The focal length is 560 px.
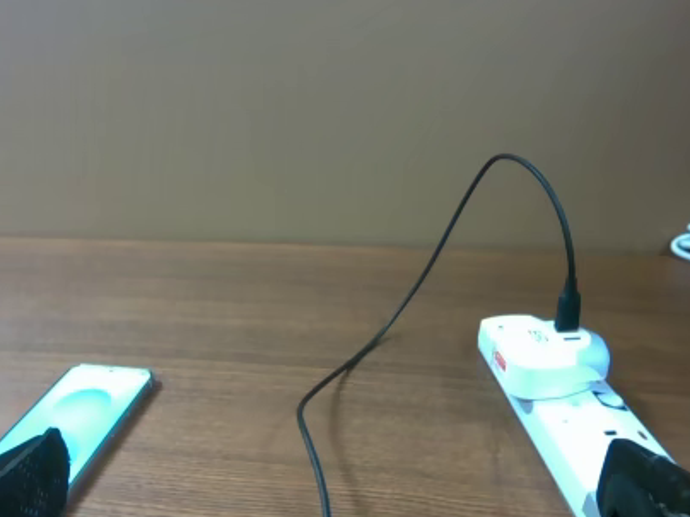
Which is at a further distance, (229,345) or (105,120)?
(105,120)

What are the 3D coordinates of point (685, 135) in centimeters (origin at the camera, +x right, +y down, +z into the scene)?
(35.3, -12.7, 57.7)

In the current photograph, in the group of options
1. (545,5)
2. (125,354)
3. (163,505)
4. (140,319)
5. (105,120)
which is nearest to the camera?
(163,505)

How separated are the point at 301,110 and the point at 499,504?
1.407 ft

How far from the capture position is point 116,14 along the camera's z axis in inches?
22.08

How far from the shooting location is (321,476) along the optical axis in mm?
330

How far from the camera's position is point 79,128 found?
0.61 meters

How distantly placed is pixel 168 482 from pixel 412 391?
17.7 centimetres

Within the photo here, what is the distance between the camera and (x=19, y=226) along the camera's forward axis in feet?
2.20

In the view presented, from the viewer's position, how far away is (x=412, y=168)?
2.002 ft

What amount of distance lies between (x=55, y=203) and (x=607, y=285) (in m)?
0.62

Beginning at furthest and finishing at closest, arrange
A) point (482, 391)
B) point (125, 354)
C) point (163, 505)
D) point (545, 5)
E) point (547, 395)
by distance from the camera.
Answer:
point (545, 5) → point (125, 354) → point (482, 391) → point (547, 395) → point (163, 505)

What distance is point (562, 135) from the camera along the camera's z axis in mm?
586

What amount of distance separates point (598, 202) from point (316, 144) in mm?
317

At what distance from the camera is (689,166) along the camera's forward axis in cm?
59.0

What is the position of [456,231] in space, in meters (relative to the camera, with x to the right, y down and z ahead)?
(0.128, -0.031, 0.638)

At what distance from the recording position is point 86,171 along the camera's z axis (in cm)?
63.6

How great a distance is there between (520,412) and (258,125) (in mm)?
398

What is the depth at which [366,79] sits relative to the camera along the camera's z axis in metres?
0.57

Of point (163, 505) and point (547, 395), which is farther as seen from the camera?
point (547, 395)

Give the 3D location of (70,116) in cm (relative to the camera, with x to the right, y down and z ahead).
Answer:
(-30.6, -15.8, 60.9)

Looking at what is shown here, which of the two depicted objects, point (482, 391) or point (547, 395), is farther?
point (482, 391)

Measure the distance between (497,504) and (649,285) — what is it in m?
0.34
